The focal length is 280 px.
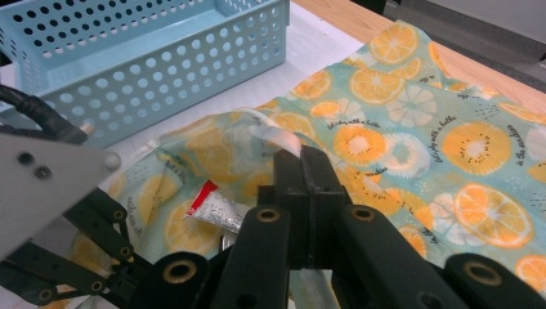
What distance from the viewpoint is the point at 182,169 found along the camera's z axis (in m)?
0.23

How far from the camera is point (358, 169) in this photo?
244 mm

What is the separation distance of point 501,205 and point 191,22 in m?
0.44

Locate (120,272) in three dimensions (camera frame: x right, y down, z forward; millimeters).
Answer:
(-92, 72, 169)

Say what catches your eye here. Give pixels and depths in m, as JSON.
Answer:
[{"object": "bag", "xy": [412, 129], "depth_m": 0.258}]

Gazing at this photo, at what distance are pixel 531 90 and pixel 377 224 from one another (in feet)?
1.20

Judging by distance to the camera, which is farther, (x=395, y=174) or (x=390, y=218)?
(x=395, y=174)

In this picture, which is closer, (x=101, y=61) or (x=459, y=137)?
(x=459, y=137)

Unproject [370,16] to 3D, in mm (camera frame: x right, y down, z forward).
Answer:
(152, -215, 434)

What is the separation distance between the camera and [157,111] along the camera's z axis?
11.49 inches

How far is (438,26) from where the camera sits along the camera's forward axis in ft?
4.84

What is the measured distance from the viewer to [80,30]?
36.9 centimetres

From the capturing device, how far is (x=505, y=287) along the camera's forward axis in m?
0.05

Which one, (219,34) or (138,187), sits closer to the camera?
(138,187)

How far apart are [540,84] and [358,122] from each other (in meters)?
1.37

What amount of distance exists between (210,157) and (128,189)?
0.238ft

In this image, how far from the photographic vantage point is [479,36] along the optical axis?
135.7cm

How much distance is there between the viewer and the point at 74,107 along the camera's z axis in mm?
238
